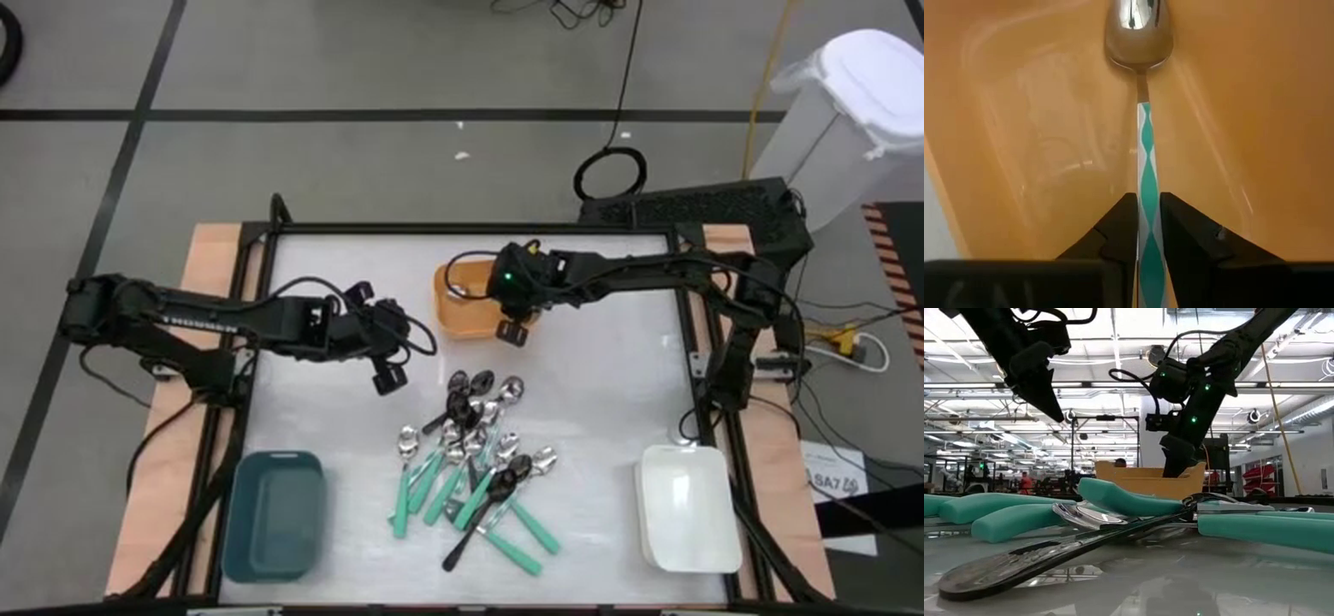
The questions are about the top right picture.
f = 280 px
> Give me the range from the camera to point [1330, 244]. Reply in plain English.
The range from the camera to point [1330, 244] is 11.9 cm.
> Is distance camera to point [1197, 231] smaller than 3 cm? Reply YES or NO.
NO
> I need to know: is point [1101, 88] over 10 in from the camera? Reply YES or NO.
NO
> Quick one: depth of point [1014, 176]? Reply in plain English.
In this image, the depth of point [1014, 176] is roughly 13.7 cm.
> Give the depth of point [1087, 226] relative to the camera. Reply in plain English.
Seen from the camera, point [1087, 226] lies at a depth of 14.1 cm.
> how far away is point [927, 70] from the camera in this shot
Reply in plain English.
From the lens, point [927, 70] is about 10.8 cm away.
